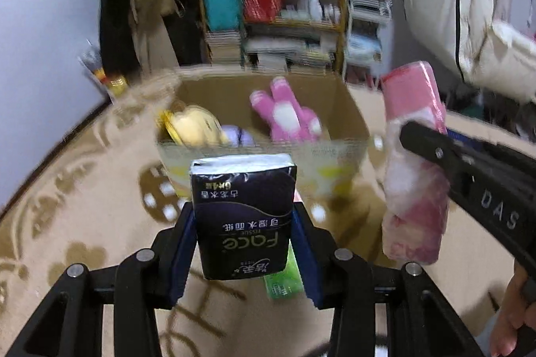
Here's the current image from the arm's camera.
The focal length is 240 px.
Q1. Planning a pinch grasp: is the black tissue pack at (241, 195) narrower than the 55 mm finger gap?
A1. yep

